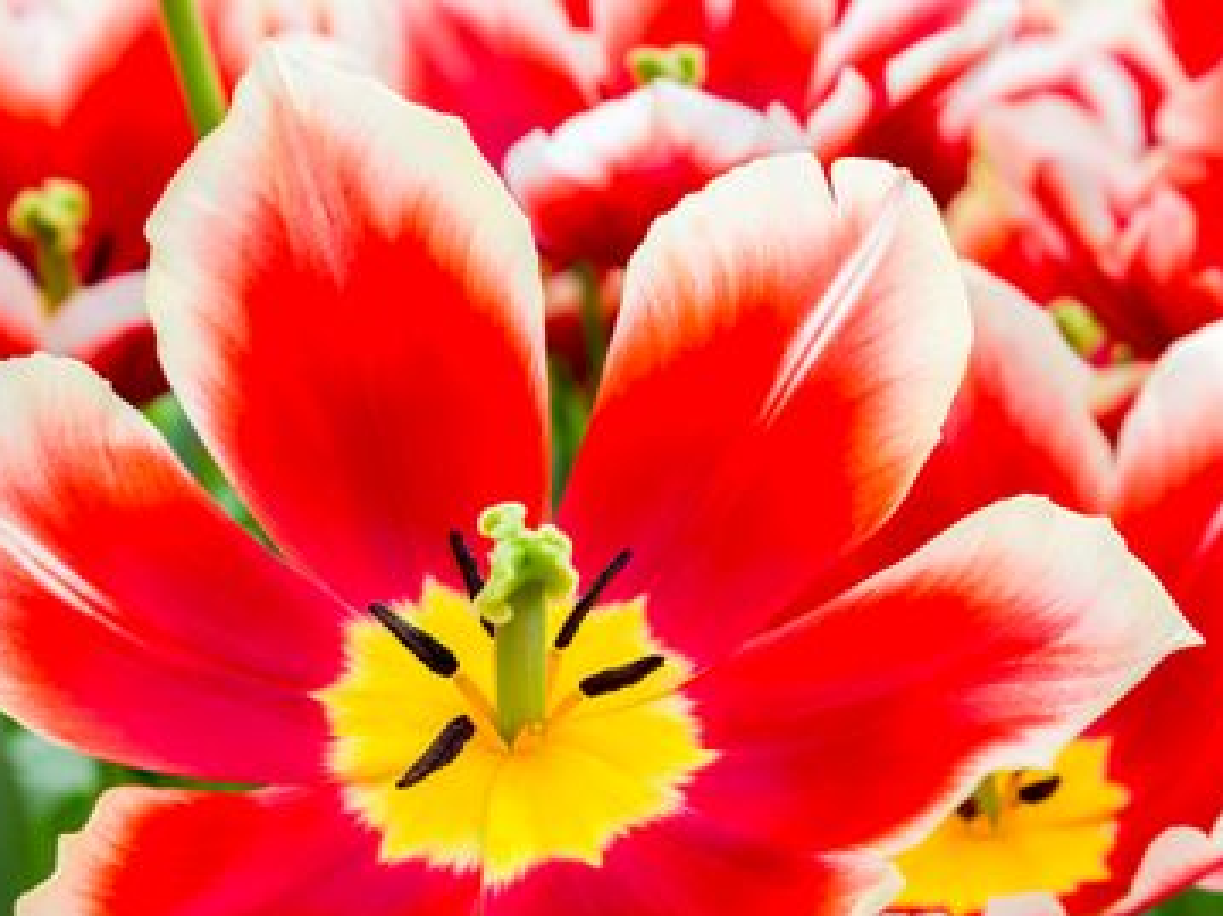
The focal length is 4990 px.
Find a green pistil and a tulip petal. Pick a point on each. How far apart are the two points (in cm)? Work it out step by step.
Green pistil: at (522, 607), depth ≈ 45.9 cm
Tulip petal: at (355, 321), depth ≈ 46.3 cm
Gap in the image plane ≈ 3.1 cm
Depth gap = 46.3 - 45.9 = 0.4 cm
Distance = √(gap in the image plane² + depth gap²) = √(3.1² + 0.4²) = 3.1 cm
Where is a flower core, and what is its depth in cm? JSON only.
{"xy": [519, 778], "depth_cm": 46.8}
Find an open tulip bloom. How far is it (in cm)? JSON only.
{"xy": [512, 655], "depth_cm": 46.4}
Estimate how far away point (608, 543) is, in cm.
47.9
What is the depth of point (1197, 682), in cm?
50.5
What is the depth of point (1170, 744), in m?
0.51
